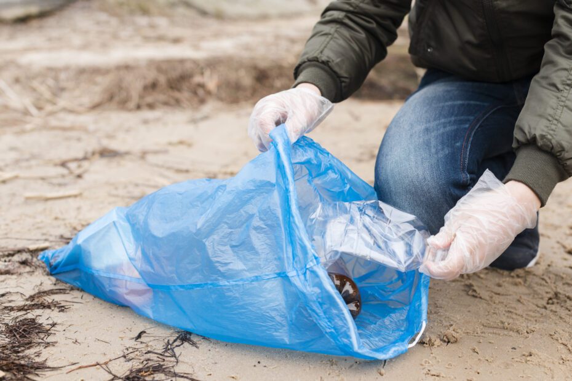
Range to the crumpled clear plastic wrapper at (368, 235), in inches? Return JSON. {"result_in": 45.7}
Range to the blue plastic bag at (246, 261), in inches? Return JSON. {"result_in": 43.8}
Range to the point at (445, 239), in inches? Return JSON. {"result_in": 44.1}
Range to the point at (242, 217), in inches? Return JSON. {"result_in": 44.3}
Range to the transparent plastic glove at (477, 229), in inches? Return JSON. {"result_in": 43.6}
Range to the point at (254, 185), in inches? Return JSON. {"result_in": 44.4}
